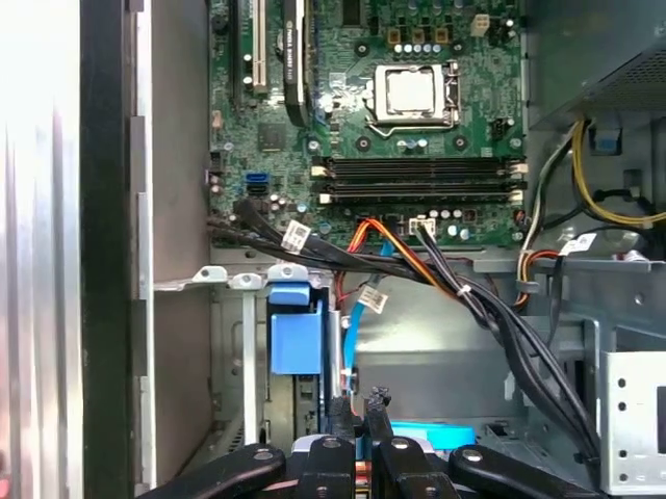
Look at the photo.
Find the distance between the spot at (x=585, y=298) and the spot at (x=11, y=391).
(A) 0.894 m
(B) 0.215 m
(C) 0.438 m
C
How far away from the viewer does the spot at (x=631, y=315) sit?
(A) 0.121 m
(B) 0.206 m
B
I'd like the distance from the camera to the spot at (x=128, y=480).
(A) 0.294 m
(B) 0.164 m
B
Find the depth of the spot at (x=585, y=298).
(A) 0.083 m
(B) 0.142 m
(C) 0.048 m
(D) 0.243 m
D
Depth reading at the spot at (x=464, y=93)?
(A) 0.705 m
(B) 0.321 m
B
